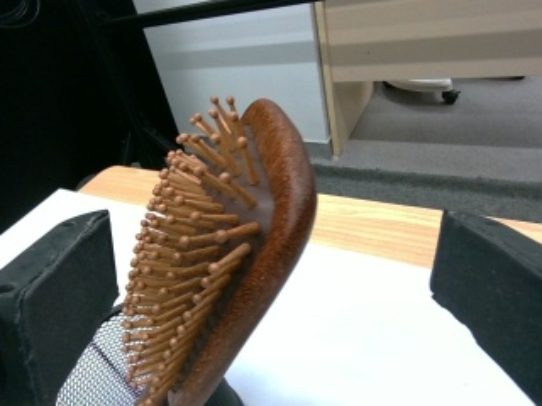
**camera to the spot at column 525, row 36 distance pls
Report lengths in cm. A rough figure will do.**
106cm.

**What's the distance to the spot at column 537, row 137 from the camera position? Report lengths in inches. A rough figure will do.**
56in.

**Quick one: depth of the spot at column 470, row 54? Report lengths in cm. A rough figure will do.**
114cm.

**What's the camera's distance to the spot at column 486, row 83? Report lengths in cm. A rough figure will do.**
177cm.

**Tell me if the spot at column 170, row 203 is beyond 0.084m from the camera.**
Yes.

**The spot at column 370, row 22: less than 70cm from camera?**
No.

